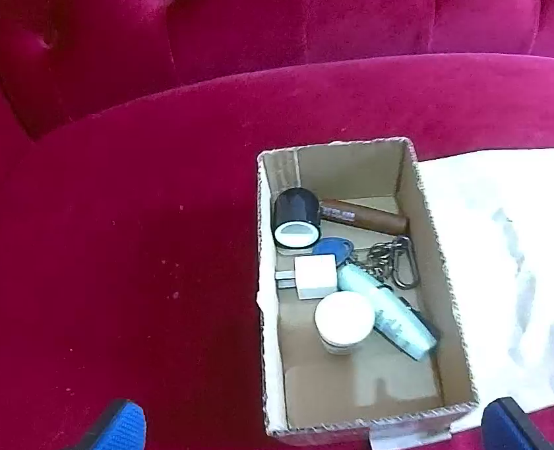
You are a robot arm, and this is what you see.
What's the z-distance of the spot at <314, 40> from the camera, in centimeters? 52.0 cm.
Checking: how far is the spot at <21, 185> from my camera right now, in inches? 19.0 in.
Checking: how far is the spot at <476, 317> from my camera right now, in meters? 0.280 m.
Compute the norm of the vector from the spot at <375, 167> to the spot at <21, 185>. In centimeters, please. 46.3 cm.
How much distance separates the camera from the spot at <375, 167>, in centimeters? 32.8 cm.
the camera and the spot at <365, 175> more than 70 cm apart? No.
